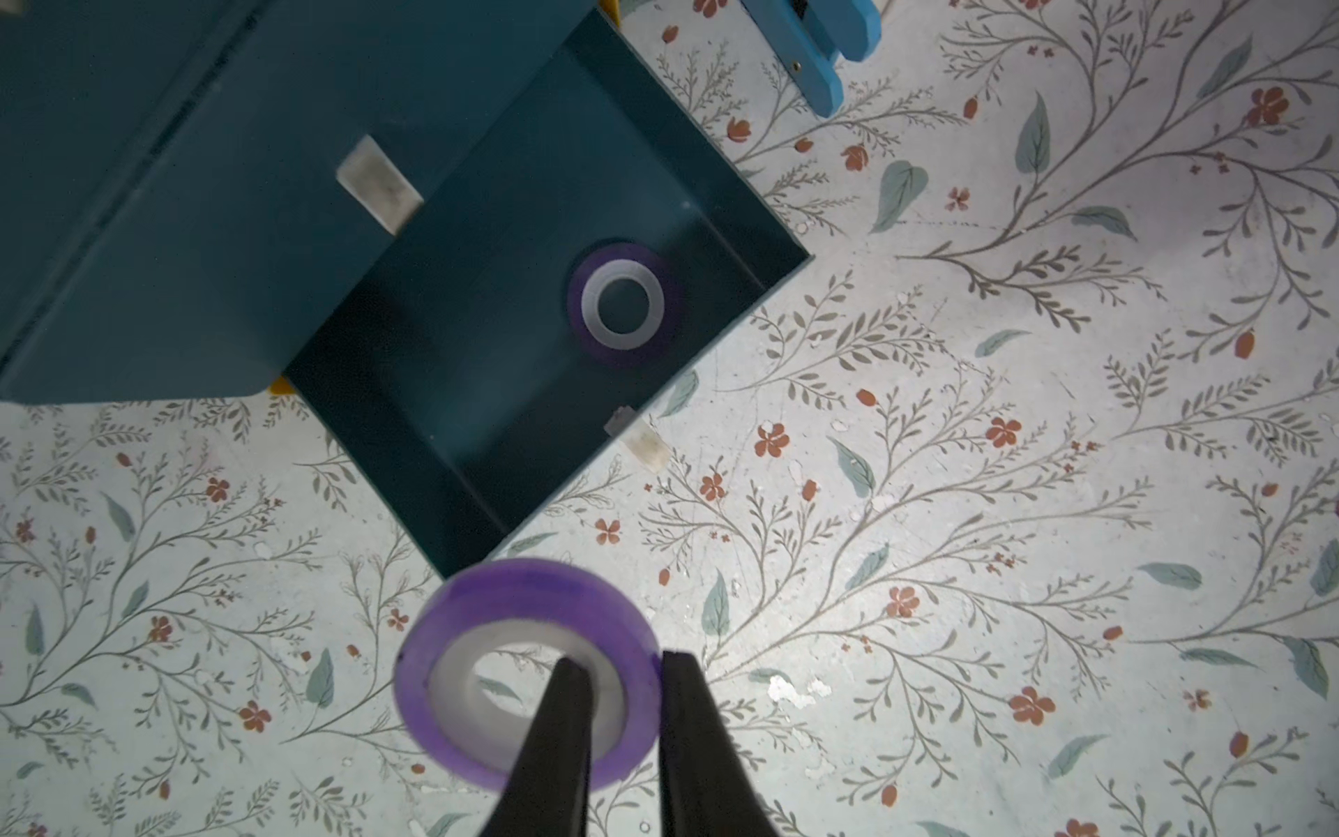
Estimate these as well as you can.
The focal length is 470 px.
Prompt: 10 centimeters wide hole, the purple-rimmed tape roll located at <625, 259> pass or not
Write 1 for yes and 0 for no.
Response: 1

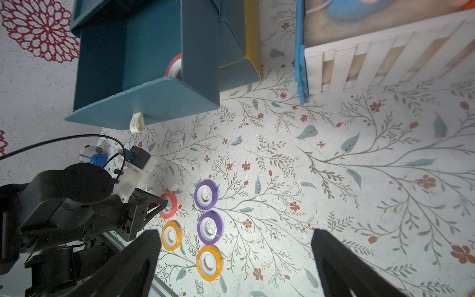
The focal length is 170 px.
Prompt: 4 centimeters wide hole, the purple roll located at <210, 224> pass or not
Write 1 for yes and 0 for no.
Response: 0

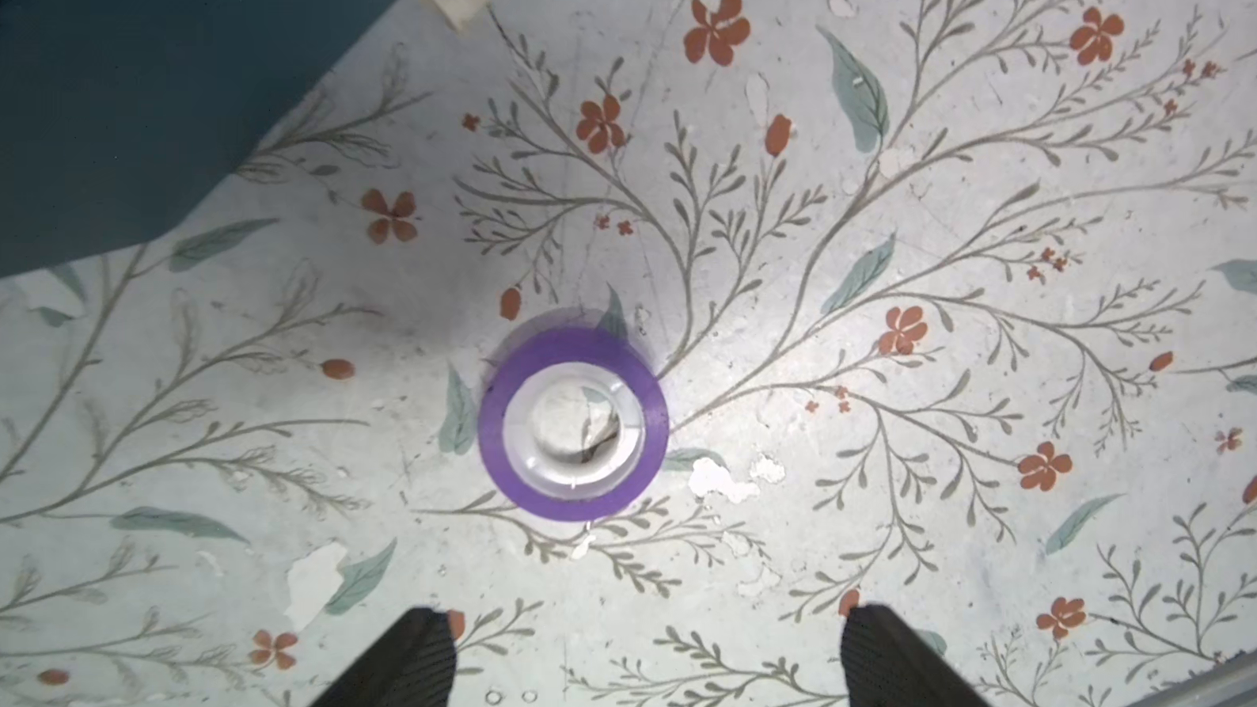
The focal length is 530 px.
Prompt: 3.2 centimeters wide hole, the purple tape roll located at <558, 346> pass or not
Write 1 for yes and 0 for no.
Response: 0

